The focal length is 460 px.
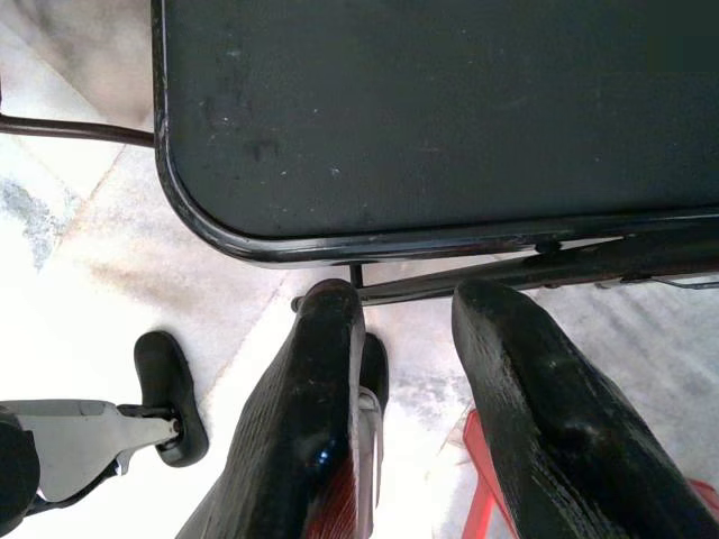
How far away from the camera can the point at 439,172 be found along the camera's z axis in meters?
0.229

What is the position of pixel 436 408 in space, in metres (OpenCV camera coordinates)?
(0.109, 0.200, 0.637)

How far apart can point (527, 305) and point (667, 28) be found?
0.742 ft

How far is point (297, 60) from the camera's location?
231mm

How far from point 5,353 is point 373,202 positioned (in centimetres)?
70.1

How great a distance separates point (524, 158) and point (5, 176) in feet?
2.515

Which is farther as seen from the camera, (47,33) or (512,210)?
(47,33)

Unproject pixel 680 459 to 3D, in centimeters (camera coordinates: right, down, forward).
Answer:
(46.0, 27.7, 64.4)

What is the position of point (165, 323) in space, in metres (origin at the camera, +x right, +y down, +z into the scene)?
(-0.278, 0.083, 0.649)

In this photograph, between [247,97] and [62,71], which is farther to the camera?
[62,71]

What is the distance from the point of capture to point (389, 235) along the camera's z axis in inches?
9.10

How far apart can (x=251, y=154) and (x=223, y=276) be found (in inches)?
17.30

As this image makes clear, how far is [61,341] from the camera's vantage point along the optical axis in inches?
25.88

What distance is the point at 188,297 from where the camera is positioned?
647 millimetres

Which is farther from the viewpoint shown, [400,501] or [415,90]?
[400,501]

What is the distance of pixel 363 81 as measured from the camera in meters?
0.229

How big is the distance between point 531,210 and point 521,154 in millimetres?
29

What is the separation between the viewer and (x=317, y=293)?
9.1cm

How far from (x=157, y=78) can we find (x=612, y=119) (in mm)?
237

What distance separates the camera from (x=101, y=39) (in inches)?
26.85

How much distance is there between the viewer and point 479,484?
0.544 metres
